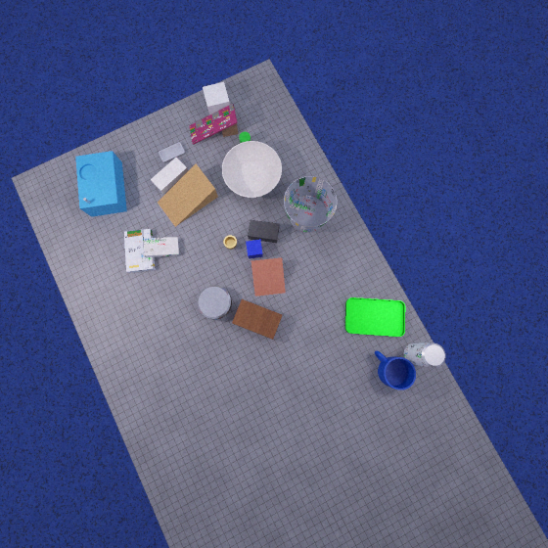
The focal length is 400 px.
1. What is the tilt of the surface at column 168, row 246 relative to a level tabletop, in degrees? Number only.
17
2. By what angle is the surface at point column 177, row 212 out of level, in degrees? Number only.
22
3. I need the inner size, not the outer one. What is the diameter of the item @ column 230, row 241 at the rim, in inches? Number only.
1
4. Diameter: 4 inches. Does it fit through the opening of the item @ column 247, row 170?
yep
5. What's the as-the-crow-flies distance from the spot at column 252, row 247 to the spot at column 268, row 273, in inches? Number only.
3
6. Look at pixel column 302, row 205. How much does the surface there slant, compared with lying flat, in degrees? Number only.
0
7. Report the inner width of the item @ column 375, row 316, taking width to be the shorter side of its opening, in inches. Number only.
3
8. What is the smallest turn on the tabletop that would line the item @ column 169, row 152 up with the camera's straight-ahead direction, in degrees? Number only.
64
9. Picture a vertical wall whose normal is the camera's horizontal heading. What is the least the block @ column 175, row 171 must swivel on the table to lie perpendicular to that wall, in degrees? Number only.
46
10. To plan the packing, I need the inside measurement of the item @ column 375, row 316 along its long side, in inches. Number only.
6
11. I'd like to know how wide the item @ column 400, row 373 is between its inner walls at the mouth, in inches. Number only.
3
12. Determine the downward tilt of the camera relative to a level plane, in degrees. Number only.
80
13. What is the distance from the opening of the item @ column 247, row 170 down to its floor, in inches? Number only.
2
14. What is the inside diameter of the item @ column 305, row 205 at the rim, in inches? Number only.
5
